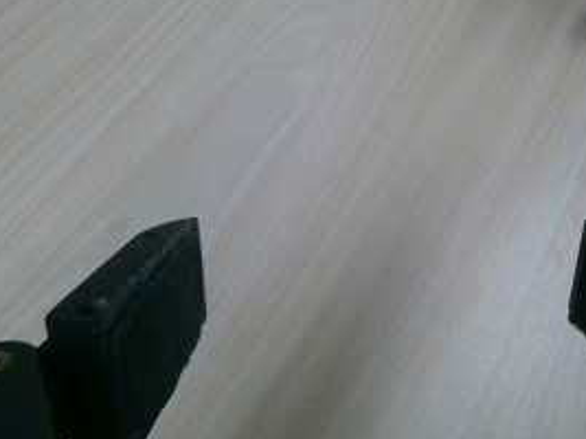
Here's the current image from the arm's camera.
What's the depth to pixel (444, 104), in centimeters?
Around 21.0 cm.
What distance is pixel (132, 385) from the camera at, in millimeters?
Around 72 mm.
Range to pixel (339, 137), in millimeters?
Around 205 mm.
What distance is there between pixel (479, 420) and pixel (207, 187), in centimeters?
Around 13.8 cm.
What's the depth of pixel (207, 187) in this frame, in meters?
Around 0.198 m.
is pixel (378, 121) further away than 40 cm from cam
No.
